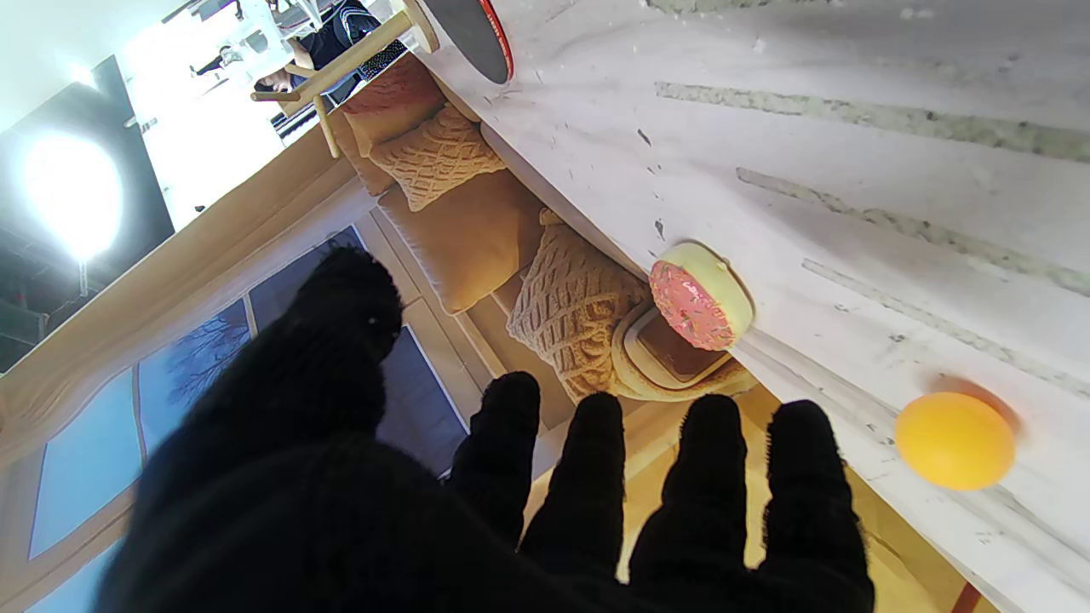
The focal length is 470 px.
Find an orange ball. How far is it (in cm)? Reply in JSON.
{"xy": [954, 439], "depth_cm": 18.3}
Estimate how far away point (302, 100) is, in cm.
53.7
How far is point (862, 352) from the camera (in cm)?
23.9
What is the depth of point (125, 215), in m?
3.363
